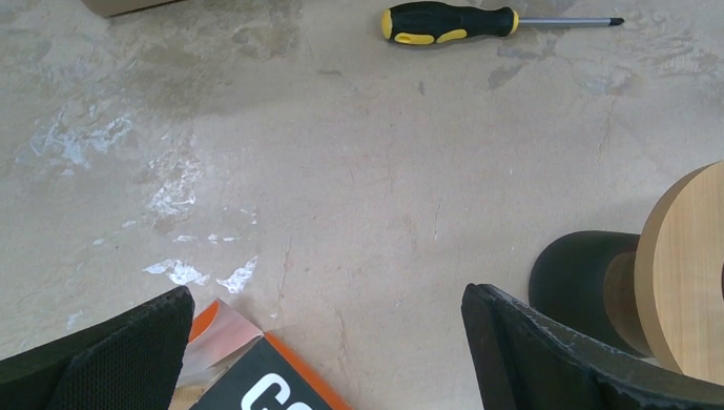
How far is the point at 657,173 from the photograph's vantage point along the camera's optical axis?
34.9 centimetres

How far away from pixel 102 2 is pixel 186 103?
8.5 cm

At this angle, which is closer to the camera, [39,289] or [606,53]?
[39,289]

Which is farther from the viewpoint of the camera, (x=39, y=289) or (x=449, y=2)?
(x=449, y=2)

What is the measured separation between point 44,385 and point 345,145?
0.270 metres

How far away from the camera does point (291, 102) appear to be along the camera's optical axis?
0.332 metres

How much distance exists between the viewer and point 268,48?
338 mm

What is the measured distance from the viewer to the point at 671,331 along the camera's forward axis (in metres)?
0.176

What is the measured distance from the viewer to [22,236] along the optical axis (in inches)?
11.61

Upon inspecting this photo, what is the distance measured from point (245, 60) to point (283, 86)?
3.4cm

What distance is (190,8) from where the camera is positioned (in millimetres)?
339

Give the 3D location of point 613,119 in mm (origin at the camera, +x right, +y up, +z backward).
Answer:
(197, 67, -355)

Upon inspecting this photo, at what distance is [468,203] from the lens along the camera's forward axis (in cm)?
32.9

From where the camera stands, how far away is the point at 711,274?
0.597ft

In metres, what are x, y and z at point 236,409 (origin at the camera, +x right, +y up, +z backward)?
(-0.067, -0.110, -0.239)

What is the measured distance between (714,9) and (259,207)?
0.414m

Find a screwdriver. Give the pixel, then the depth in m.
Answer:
(449, 21), 0.329 m

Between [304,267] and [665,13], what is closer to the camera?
[304,267]
